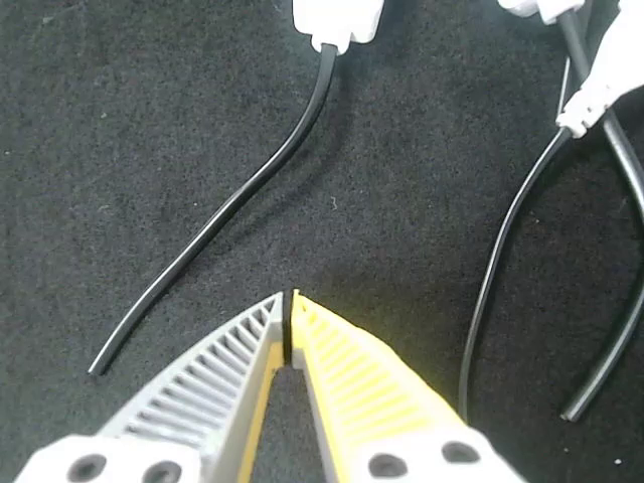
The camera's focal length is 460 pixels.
Prompt: How far does the camera sit from the spot at pixel (362, 394)? Round it. Answer in a sentence.
Response: The distance from the camera to the spot at pixel (362, 394) is 4 inches.

Prompt: depth from camera for the spot at pixel (20, 224)
Round it. Answer in a sentence.
Response: In camera coordinates, the spot at pixel (20, 224) has a depth of 6 inches.

Prompt: How far apart are the spot at pixel (259, 448) and the spot at pixel (201, 282) in real space, point to point? Round it. Answer in a sentence.
Response: The distance of the spot at pixel (259, 448) from the spot at pixel (201, 282) is about 2 inches.

Prompt: For this image, is the spot at pixel (277, 192) less than 10 inches away from the camera?
Response: Yes

